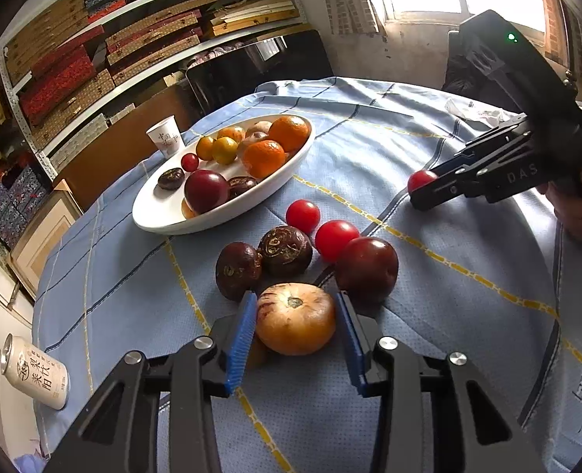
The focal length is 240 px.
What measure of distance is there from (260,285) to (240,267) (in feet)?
0.074

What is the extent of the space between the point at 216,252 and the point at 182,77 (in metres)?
1.435

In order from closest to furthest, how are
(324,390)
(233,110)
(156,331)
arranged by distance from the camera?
(324,390), (156,331), (233,110)

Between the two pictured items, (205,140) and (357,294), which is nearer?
(357,294)

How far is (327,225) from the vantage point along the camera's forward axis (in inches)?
6.47

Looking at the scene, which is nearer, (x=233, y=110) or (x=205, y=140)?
(x=205, y=140)

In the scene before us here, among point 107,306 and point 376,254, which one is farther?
point 107,306

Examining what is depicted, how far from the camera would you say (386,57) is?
113.7 centimetres

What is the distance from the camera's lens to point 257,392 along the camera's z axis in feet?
0.396

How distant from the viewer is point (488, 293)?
4.36 inches

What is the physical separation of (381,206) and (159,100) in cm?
132.0

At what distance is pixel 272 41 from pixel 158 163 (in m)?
1.211

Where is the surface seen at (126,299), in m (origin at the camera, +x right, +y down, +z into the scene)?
(-0.179, 0.067, 0.208)

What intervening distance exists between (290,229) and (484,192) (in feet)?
0.454

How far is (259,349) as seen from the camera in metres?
0.126

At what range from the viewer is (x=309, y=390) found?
0.114 metres

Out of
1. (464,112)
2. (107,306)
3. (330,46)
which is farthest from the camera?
(330,46)

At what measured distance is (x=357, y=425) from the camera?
0.297 ft

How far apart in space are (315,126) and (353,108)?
7.5 cm

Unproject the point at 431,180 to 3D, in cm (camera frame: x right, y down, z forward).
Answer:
(11.2, -4.5, 16.5)

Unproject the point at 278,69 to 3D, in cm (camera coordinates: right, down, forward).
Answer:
(-8.2, -102.9, 121.6)

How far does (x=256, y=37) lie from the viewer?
43.47 inches

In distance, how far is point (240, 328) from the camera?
89mm
